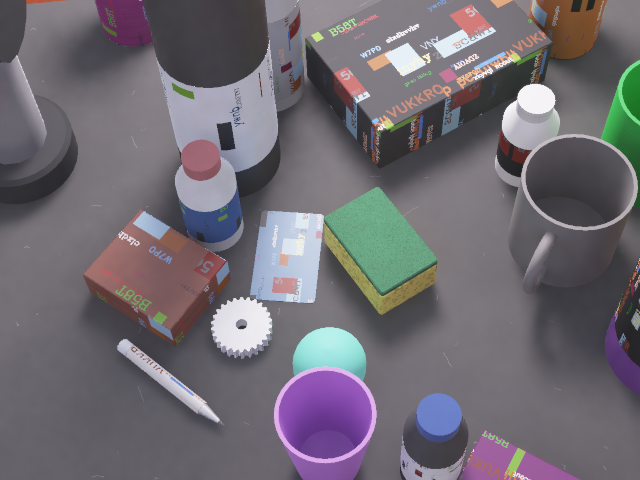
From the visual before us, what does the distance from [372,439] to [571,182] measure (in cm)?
27.6

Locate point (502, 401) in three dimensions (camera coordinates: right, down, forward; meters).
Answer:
(0.142, 0.126, 0.872)

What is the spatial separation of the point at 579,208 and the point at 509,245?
72 millimetres

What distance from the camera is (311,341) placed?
0.845 meters

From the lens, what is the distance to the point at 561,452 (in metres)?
0.850

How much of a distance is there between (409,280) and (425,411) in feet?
0.529

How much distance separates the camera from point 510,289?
36.26 inches

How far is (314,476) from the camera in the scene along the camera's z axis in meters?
0.799

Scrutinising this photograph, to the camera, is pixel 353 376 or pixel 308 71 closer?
pixel 353 376

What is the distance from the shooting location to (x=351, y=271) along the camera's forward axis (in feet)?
3.018

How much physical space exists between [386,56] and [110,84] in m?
0.261

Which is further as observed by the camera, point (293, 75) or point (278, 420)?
point (293, 75)

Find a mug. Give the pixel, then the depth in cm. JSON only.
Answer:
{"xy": [573, 197], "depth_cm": 95.7}

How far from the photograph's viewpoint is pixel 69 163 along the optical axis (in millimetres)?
977

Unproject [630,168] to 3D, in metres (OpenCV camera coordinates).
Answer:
(0.241, -0.055, 0.868)

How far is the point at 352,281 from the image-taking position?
3.047 feet

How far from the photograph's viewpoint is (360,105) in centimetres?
95.2

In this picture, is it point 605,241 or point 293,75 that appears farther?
point 293,75

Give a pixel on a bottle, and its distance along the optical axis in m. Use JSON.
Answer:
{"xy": [434, 440], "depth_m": 0.750}
